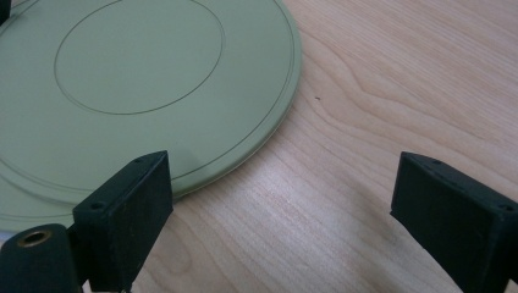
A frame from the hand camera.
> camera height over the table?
11.2 cm
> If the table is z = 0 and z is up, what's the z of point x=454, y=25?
0.0 cm
